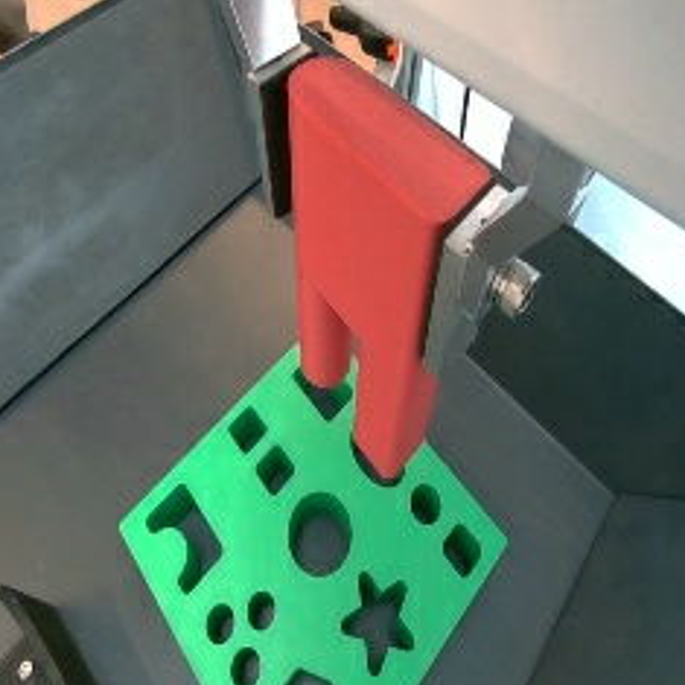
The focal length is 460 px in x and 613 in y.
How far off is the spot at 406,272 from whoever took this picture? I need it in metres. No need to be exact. 0.12
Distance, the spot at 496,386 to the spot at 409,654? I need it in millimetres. 236
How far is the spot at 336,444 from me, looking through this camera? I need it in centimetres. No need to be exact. 40
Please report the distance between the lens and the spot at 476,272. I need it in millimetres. 106
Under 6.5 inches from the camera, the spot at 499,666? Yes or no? No
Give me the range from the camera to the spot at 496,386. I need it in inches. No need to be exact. 19
